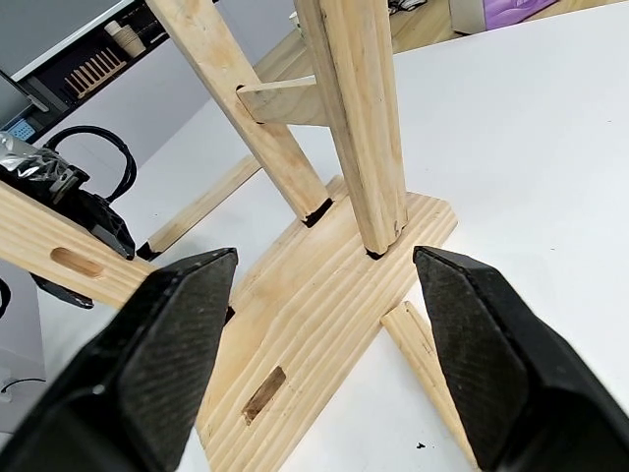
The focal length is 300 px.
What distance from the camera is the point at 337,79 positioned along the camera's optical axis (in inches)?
5.24

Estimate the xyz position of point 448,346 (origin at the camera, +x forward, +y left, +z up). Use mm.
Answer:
(78, -33, -26)

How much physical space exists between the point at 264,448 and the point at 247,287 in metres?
0.12

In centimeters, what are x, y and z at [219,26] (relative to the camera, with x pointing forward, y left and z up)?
(21.0, 7.1, 15.4)

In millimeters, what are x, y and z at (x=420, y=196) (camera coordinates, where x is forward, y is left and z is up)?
(246, -81, 41)

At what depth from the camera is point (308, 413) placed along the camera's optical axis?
0.604ft

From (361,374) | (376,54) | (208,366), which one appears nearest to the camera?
(208,366)

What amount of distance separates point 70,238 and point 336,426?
0.20 m

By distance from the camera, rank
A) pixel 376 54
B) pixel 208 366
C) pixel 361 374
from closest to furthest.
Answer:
1. pixel 208 366
2. pixel 376 54
3. pixel 361 374

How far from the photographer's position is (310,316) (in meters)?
0.21

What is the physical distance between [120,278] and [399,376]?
7.75 inches

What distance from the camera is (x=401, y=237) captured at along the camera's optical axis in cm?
22.5

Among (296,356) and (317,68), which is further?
(296,356)

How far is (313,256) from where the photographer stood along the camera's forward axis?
247 millimetres

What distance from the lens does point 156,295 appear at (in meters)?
0.06

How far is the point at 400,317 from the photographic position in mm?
195

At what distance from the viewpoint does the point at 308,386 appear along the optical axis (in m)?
0.19

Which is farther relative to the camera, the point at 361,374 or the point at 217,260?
the point at 361,374

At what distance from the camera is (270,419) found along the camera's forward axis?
18.6 centimetres

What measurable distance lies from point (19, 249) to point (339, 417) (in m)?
0.21

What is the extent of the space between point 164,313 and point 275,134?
21.7cm

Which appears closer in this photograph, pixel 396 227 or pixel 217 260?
pixel 217 260

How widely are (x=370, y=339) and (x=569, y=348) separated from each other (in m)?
0.15
